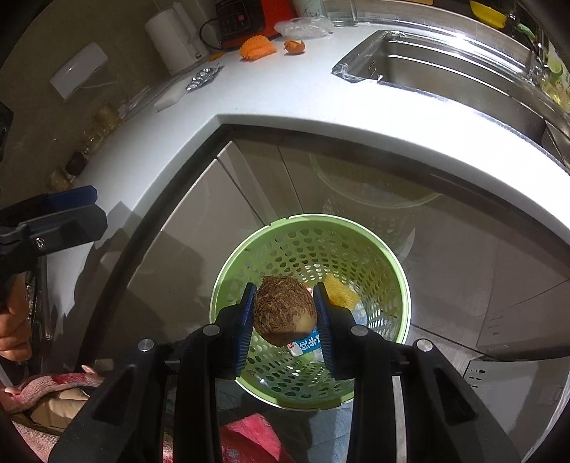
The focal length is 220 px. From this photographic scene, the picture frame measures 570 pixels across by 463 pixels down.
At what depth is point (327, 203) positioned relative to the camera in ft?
1.054

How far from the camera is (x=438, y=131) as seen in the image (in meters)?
0.136

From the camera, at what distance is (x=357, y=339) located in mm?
71

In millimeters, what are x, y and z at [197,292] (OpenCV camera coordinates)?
(-145, 99, 343)

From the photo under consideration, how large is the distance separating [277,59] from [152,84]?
569mm

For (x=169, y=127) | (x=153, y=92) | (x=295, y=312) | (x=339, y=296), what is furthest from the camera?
(x=153, y=92)

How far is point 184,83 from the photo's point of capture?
346 millimetres

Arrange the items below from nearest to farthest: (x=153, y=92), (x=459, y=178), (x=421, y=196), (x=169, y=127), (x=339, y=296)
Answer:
(x=459, y=178), (x=421, y=196), (x=169, y=127), (x=339, y=296), (x=153, y=92)

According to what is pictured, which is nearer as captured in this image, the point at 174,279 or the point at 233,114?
the point at 233,114

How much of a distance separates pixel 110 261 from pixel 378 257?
33.8 centimetres

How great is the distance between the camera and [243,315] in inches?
3.50

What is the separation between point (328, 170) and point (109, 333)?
0.359m

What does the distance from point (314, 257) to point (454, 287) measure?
26.8cm

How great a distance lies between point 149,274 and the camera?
0.252m

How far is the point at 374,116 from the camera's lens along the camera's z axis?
16.1 centimetres

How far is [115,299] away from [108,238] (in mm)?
79

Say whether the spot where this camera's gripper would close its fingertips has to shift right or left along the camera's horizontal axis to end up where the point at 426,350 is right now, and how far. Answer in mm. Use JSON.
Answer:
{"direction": "right", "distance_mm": 50}

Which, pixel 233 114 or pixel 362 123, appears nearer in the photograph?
pixel 362 123

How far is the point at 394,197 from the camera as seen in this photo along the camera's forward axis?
21.8cm

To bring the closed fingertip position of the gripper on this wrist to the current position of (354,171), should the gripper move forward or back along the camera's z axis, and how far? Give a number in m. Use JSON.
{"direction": "forward", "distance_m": 0.092}

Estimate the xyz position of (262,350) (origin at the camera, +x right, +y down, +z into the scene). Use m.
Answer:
(-0.039, 0.205, 0.350)

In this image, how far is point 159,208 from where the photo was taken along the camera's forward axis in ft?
0.774

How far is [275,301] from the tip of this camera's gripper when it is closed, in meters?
0.030

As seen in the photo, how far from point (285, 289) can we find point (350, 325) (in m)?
0.037

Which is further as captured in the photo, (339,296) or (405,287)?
(339,296)

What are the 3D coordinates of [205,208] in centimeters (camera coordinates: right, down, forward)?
(-11.4, -3.8, 30.3)

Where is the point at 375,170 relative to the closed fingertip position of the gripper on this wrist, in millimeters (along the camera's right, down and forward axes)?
(90, -100, 69)
